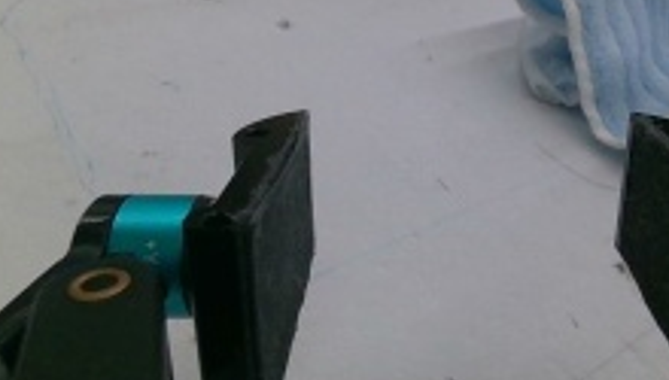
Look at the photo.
For point [582, 366] versus point [582, 220], closer to the camera is point [582, 366].
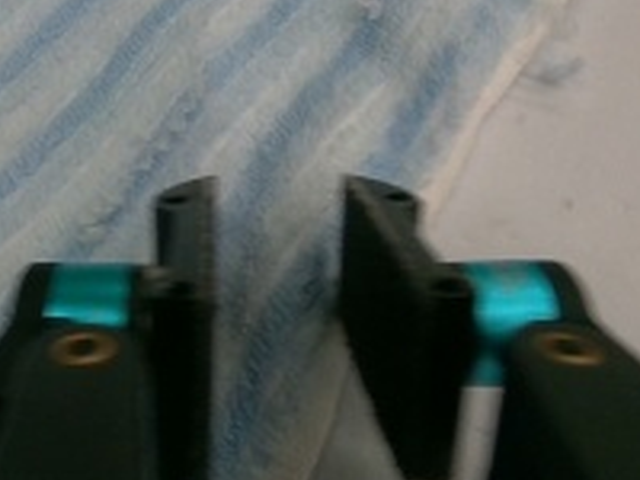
For point [100, 68] versus point [206, 420], closer to the camera is point [206, 420].
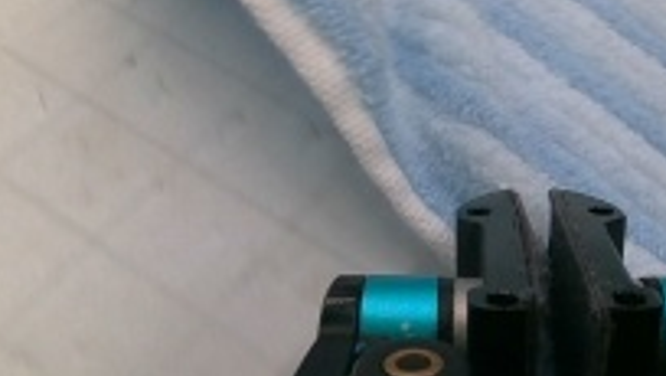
For point [57, 361] versus point [471, 4], closer to the camera is point [57, 361].
